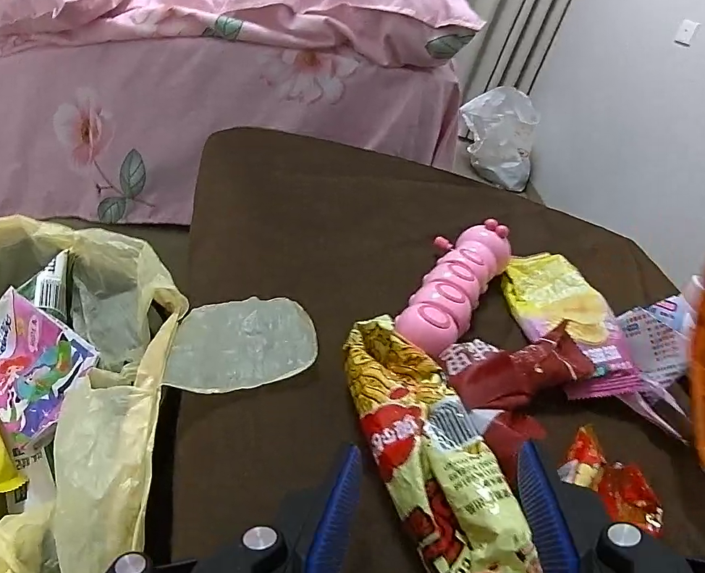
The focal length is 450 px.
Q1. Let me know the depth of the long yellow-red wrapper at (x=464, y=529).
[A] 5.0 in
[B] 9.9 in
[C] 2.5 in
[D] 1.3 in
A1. A

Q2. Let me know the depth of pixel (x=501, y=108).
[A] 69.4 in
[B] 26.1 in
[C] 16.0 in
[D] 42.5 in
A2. A

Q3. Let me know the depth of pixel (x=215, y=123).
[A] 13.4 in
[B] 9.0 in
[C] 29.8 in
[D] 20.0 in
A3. D

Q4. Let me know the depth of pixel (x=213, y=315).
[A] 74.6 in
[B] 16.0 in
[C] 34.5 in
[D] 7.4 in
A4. D

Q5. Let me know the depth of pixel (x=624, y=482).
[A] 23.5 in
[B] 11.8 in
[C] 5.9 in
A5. C

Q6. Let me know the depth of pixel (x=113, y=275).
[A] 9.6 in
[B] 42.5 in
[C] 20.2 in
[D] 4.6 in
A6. A

